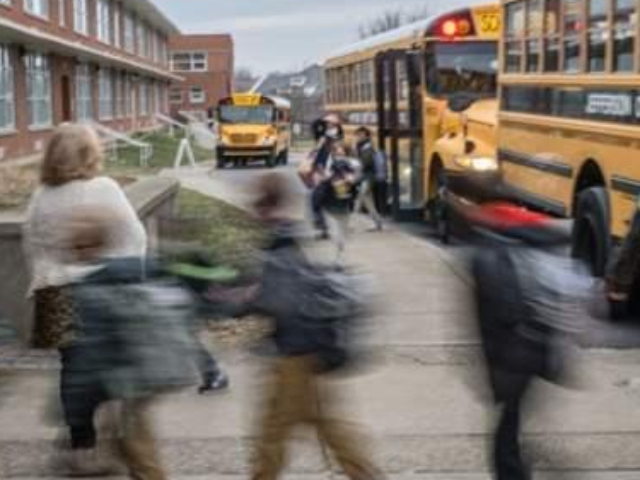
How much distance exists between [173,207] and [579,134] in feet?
16.8

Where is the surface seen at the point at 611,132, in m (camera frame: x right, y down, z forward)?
(2.19, -0.81, 9.85)

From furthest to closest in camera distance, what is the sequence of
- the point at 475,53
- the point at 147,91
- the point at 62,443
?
the point at 147,91
the point at 475,53
the point at 62,443

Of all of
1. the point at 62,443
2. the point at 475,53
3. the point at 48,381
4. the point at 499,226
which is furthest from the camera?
the point at 475,53

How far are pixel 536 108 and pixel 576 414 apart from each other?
5.21 m

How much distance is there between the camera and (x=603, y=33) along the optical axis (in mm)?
10212

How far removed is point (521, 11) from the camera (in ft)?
40.9

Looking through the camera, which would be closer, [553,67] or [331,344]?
[331,344]

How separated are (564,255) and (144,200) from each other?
6.82 meters

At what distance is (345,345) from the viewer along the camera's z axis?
5107 mm

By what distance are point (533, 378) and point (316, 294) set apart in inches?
34.7

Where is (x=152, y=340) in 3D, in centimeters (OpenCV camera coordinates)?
(-61, 37, 493)

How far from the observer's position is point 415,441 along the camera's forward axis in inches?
268

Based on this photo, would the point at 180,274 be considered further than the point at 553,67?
No

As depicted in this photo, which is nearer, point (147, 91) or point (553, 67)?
point (553, 67)

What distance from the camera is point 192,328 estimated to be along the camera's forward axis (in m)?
5.15

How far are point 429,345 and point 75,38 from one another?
107 feet

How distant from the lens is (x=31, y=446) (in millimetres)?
6785

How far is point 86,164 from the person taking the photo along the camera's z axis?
5675 mm

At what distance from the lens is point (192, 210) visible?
1741 cm

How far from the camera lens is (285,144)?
153ft

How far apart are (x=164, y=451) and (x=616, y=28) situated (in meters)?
5.16

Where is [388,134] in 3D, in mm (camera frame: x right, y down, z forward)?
(1010, -1559, 19522)
